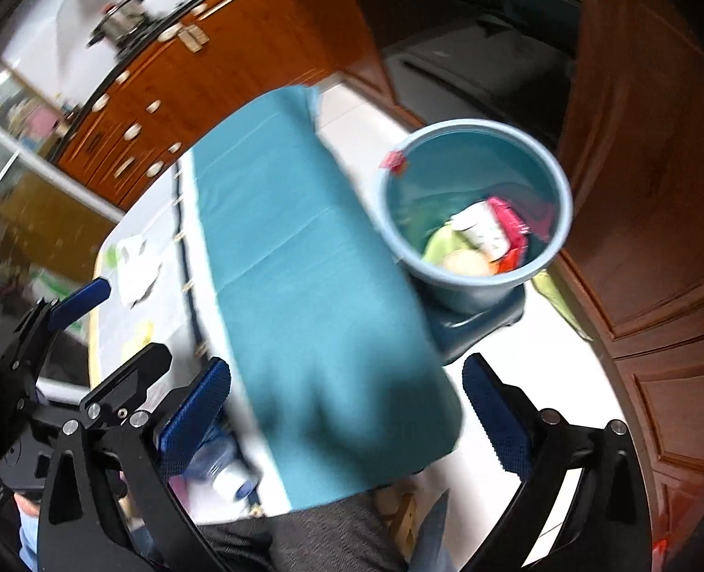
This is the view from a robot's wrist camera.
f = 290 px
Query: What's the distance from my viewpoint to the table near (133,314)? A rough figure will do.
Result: 35 centimetres.
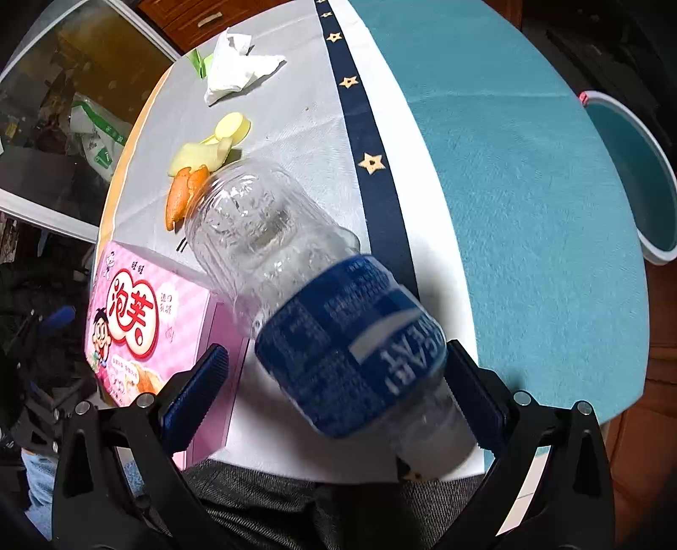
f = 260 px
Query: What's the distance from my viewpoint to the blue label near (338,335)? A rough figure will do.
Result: 7 centimetres.
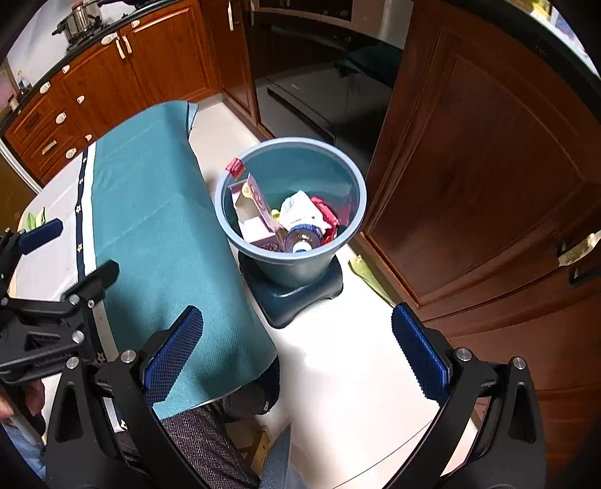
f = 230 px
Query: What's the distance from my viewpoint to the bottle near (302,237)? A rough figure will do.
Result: 38 centimetres.
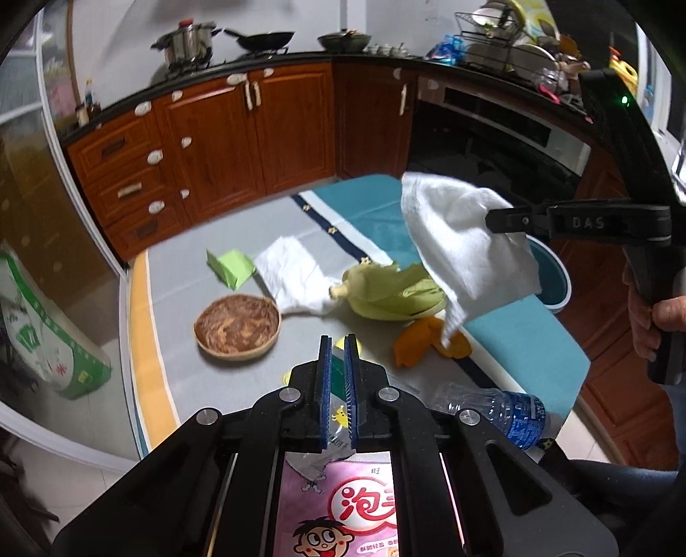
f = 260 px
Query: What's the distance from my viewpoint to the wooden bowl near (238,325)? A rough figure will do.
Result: 31 centimetres.
